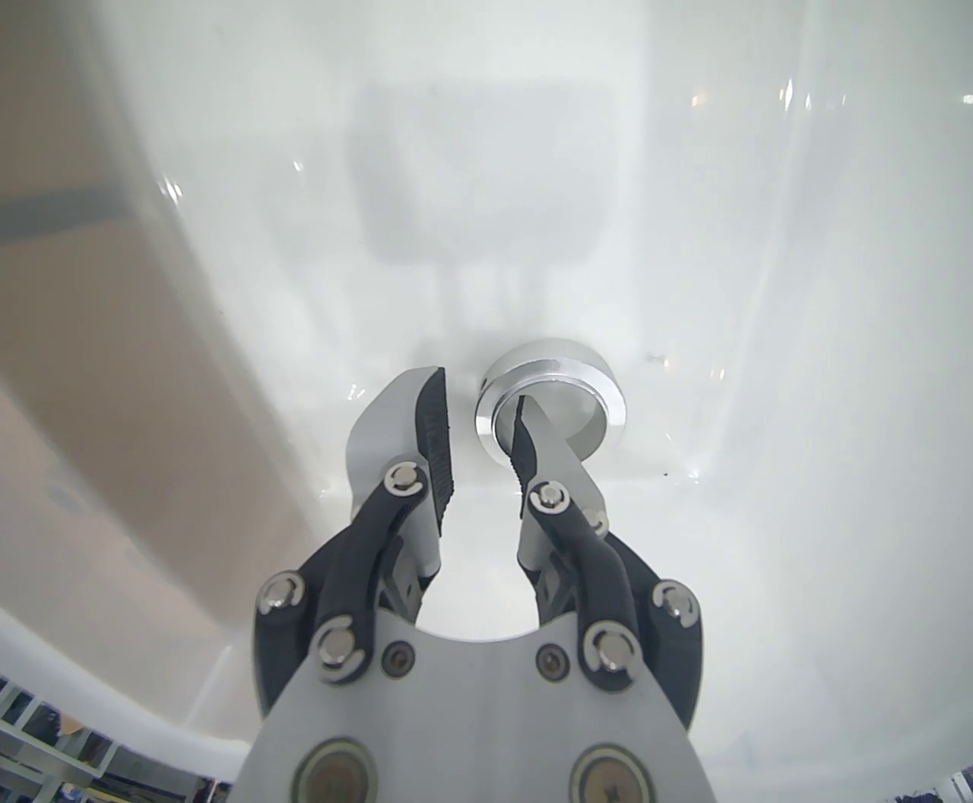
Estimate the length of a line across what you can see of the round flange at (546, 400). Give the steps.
Actual span ≈ 4.6 cm
Opposite edges: (476, 404), (623, 396)
Span in pixels = √((623 − 476)² + (404 − 396)²) = 147 px
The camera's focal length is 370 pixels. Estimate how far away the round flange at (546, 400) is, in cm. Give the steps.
Distance = focal length × actual span ÷ span in pixels = 370 × 4.6 ÷ 147 = 11.6 cm
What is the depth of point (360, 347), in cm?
12.4
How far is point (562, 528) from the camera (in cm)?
8.1
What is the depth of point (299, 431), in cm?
14.6
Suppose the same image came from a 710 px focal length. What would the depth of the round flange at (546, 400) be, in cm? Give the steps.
Distance = focal length × actual span ÷ span in pixels = 710 × 4.6 ÷ 147 = 22.2 cm
